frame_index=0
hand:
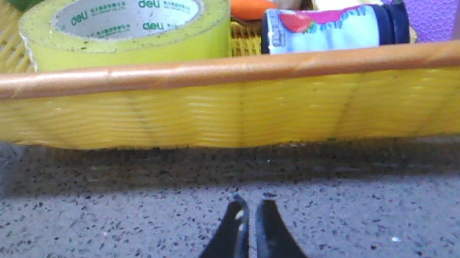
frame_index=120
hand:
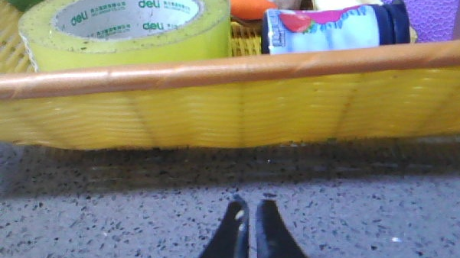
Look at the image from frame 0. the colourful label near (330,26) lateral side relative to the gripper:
right
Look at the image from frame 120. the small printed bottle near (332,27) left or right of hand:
right
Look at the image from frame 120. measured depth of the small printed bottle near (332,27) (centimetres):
20.6
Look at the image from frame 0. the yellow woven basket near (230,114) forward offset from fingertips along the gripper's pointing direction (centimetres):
4.9
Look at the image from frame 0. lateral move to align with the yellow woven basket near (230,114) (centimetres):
left: 0.7
